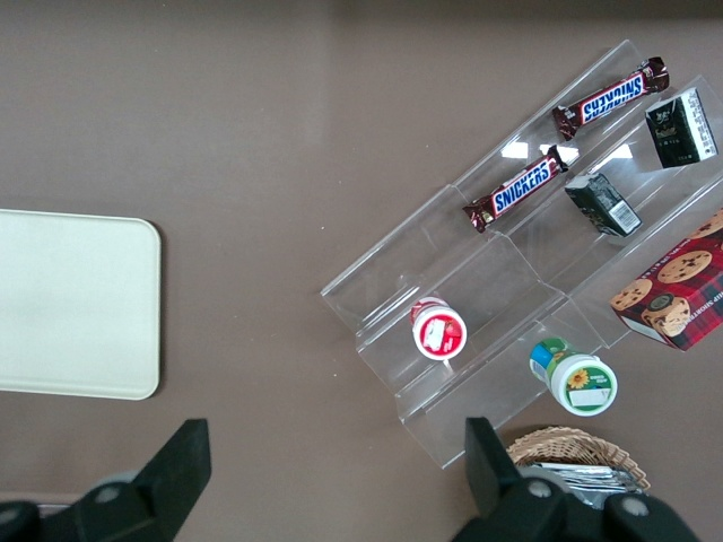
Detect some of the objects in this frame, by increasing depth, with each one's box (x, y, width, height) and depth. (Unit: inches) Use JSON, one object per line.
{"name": "white green lidded container", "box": [530, 338, 88, 79], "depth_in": 14.7}
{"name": "white green lidded container", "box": [410, 297, 58, 63], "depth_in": 16.2}
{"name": "chocolate candy bar", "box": [565, 174, 77, 63], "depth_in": 19.0}
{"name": "chocolate candy bar", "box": [463, 146, 104, 87], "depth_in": 20.0}
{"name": "wicker basket", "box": [507, 427, 144, 63], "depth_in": 23.3}
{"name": "clear plastic tray", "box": [322, 42, 401, 424], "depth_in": 23.5}

